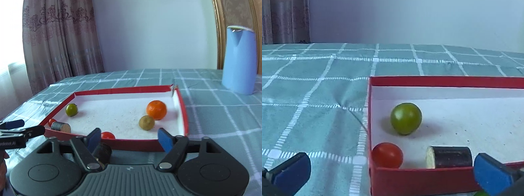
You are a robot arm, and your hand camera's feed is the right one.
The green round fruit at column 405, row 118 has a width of 4 centimeters.
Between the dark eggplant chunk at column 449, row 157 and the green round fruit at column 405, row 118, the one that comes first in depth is the dark eggplant chunk.
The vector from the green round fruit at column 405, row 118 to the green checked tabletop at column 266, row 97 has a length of 22 centimeters.
